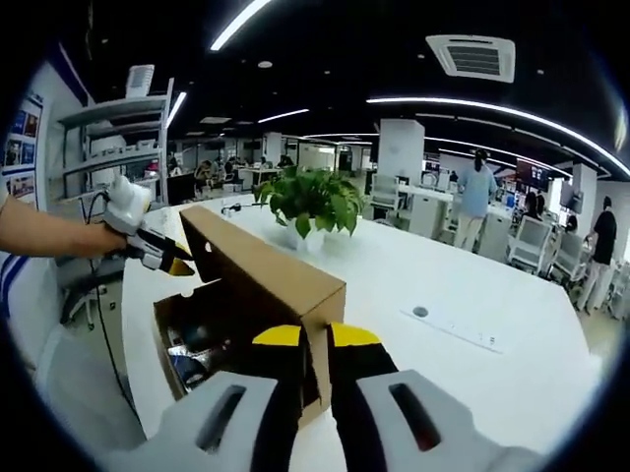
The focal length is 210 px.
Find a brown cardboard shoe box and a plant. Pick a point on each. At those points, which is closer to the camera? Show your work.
Brown cardboard shoe box: pixel (237, 309), depth ≈ 35.8 cm
Plant: pixel (300, 196), depth ≈ 62.6 cm
Depths: 35.8 < 62.6
Closer to the camera: brown cardboard shoe box
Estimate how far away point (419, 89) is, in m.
2.869
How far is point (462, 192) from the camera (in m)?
2.140
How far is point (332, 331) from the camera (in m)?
0.097
